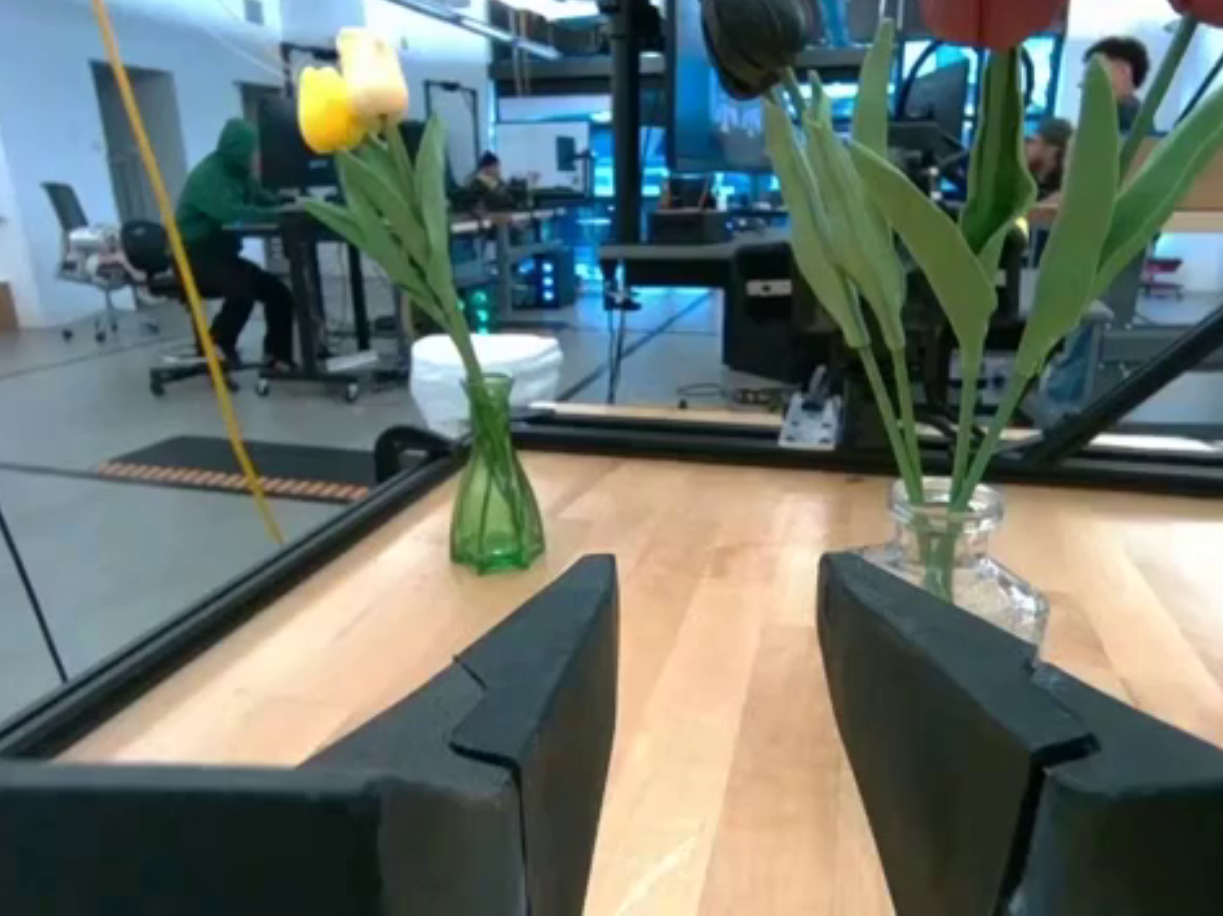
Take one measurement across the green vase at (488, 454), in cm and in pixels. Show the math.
Actual size ≈ 12.0 cm
Opposite edges: (482, 390), (500, 570)
Size in the image = √((500 − 482)² + (570 − 390)²) = 181 px
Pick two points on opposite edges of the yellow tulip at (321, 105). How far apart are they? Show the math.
Actual size ≈ 4.8 cm
Opposite edges: (303, 73), (347, 149)
Size in the image = √((347 − 303)² + (149 − 73)²) = 88 px
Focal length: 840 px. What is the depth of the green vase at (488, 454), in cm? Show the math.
Depth = focal length × actual size / size in the image = 840 × 12.0 / 181 = 55.7 cm
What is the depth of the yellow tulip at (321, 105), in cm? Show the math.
Depth = focal length × actual size / size in the image = 840 × 4.8 / 88 = 45.8 cm
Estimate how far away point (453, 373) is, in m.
2.492
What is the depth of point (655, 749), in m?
0.385
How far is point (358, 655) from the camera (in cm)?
46.2
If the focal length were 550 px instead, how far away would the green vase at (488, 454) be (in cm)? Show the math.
Depth = focal length × actual size / size in the image = 550 × 12.0 / 181 = 36.5 cm
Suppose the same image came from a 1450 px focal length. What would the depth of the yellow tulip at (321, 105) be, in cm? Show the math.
Depth = focal length × actual size / size in the image = 1450 × 4.8 / 88 = 79.1 cm
